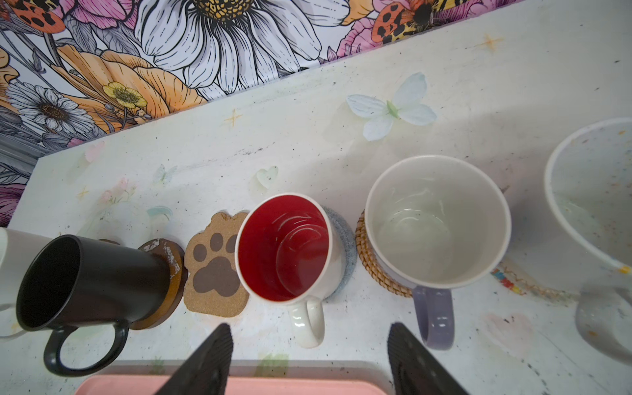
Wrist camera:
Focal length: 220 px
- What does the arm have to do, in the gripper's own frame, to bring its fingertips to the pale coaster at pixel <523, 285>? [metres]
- It's 0.182 m right, 0.053 m down and 0.080 m forward.
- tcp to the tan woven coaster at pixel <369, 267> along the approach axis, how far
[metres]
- 0.118 m in the pointing direction.
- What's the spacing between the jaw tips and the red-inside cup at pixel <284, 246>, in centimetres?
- 16.1 cm from the fingertips.
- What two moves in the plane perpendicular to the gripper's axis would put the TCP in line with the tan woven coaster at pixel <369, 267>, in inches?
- You'd move 2.4 in right and 2.7 in down.
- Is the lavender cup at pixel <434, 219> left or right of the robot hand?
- Right, that's it.
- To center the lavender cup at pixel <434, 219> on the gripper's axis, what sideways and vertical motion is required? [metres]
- Aligning the claw with the lavender cup at pixel <434, 219> in the gripper's own frame takes 0.122 m right and 0.021 m down.
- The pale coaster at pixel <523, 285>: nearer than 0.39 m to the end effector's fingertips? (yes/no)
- yes
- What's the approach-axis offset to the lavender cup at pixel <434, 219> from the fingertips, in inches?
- Something like 5.1 in.
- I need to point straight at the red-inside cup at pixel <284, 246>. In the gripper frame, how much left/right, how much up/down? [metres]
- It's 0.032 m left and 0.063 m down.
